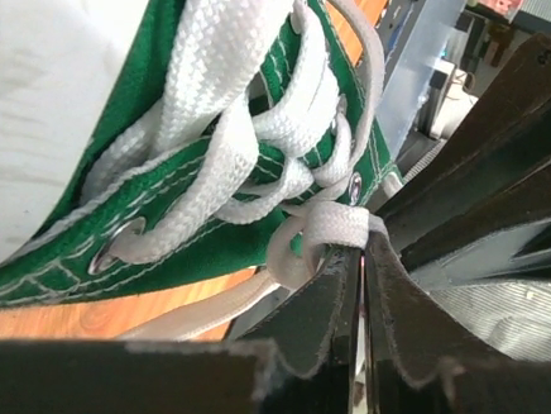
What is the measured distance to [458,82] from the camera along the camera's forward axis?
110.8 cm

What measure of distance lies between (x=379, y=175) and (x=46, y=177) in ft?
0.381

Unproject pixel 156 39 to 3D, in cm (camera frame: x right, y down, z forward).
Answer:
(-1.3, -1.8, 6.1)

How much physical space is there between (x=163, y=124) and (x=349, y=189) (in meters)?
0.079

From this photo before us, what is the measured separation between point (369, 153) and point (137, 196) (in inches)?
3.65

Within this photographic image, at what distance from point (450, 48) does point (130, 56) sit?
95.4 centimetres

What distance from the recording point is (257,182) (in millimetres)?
108

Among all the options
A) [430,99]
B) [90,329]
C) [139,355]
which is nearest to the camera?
[139,355]

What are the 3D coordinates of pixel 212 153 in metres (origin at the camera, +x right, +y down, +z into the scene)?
(-0.008, -0.007, 0.076)

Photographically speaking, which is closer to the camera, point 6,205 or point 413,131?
point 6,205

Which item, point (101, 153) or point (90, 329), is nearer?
point (101, 153)

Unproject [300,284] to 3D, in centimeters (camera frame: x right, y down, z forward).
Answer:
(0.6, 1.8, 13.1)

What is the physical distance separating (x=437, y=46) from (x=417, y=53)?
0.207 meters

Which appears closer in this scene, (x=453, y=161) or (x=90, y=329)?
(x=453, y=161)

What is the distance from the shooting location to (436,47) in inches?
28.89

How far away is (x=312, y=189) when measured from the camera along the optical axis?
0.130 meters

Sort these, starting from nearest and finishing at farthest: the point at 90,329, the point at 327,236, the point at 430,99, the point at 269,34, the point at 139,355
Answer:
the point at 139,355 < the point at 269,34 < the point at 327,236 < the point at 90,329 < the point at 430,99

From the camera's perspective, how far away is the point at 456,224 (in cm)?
13.3

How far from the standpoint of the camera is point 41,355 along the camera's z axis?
37 millimetres

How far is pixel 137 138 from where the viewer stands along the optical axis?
0.228 ft

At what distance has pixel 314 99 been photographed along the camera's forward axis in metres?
0.099

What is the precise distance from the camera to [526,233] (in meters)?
0.131

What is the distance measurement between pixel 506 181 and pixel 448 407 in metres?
0.135
